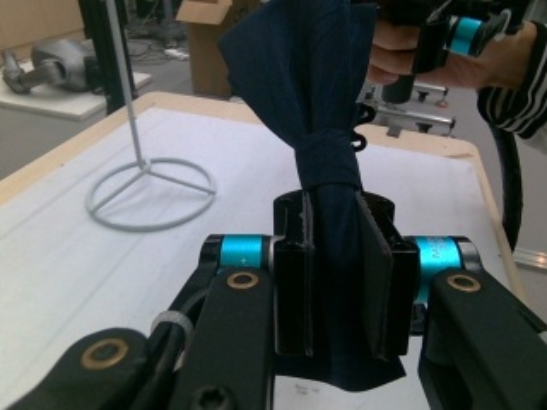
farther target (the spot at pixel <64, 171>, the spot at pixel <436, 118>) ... The spot at pixel <436, 118>.
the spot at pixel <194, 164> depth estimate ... 0.5 meters.
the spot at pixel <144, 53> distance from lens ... 3.0 meters.
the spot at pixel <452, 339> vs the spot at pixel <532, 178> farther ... The spot at pixel <532, 178>.
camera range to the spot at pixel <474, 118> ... 2.4 meters.
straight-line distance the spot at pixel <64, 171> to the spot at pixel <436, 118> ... 2.2 meters.
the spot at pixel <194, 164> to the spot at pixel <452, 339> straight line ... 0.4 meters.
